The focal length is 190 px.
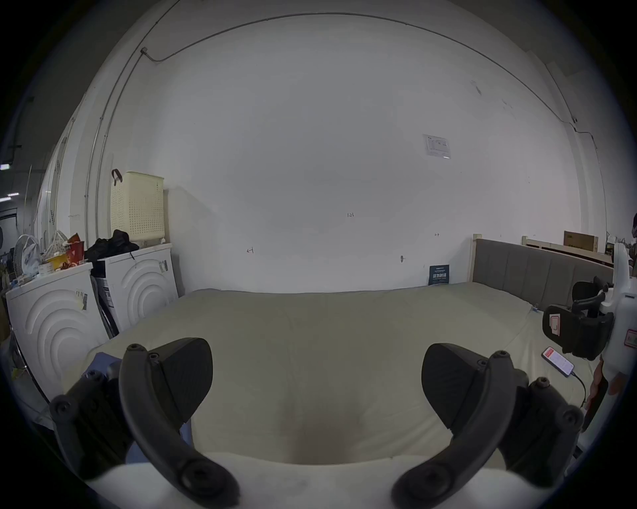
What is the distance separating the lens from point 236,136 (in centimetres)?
103.5

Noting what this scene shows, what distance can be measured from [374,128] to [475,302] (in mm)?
1200

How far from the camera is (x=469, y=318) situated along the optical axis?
0.61 metres

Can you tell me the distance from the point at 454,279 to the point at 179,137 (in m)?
2.38

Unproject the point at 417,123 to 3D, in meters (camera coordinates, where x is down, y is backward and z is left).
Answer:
(-0.927, -0.989, -0.690)

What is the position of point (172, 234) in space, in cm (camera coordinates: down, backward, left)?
(-16.1, -114.3, 110.9)

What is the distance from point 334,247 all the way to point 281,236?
0.33 m

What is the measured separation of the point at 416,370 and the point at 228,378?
0.53 metres

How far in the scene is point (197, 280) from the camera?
3.911 ft

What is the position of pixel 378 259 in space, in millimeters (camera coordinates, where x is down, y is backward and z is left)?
(25, -1140, -368)

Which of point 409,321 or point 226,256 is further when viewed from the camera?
point 226,256

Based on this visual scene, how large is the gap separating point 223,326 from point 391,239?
1.04m

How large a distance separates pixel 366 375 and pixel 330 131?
1261mm

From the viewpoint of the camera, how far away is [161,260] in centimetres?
94.9

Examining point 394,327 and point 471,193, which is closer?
point 394,327

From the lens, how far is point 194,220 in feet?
3.70

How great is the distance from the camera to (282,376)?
44.1cm

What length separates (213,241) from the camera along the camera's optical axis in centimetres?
114.7

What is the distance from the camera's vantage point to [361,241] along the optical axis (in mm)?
1126

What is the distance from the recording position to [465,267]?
44.68 inches

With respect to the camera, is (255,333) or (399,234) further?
(399,234)
